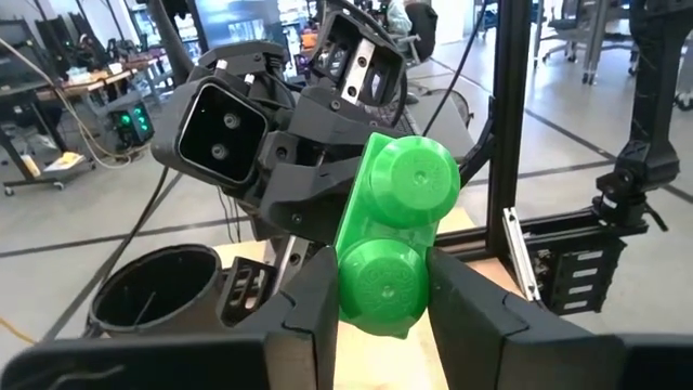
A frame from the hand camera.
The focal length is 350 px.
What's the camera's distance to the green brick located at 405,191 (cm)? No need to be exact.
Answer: The depth is 10 centimeters.
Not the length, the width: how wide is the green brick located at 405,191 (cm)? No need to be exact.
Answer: roughly 3 centimeters
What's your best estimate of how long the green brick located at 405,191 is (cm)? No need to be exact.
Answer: Looks like 6 centimeters.
